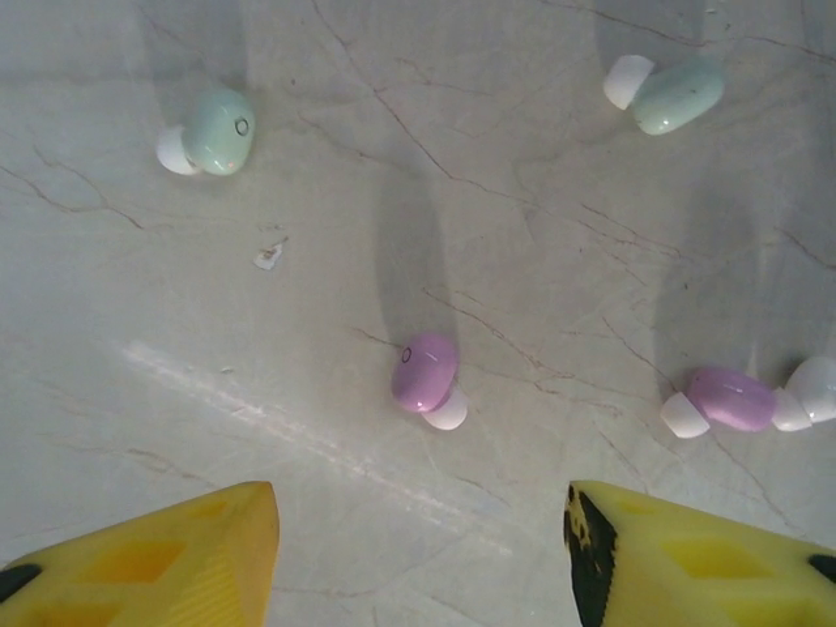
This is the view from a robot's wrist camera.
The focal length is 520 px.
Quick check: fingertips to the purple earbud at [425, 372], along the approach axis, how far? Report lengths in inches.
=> 1.8 in
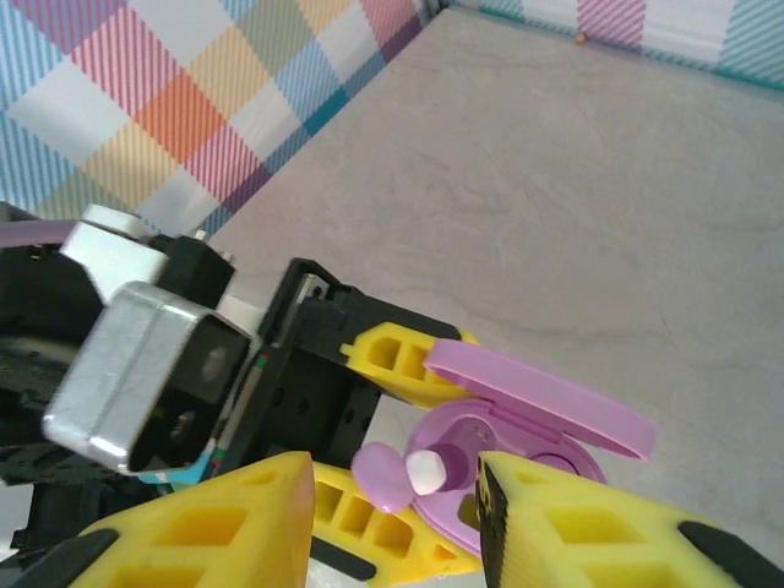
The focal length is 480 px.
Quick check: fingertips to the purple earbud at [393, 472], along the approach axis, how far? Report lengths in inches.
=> 1.3 in
